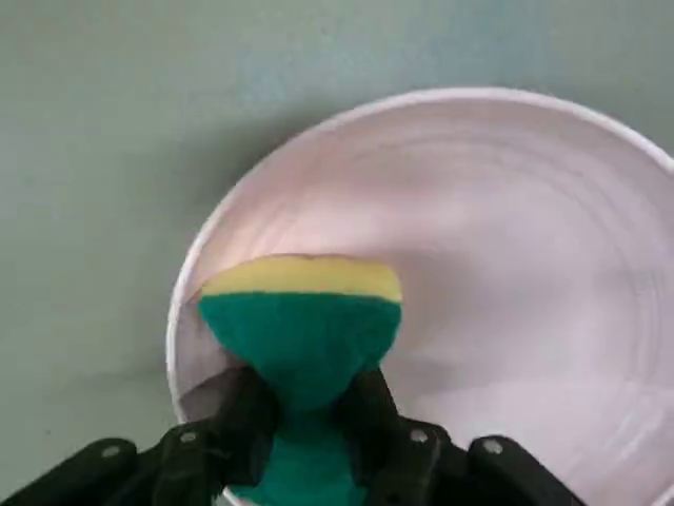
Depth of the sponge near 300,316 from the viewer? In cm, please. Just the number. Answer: 13.0
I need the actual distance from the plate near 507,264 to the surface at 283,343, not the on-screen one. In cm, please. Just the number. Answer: 8.5
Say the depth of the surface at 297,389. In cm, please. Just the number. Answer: 13.0
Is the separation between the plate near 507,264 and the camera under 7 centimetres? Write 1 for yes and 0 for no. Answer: 0
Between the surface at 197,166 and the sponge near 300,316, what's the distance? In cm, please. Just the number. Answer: 6.7
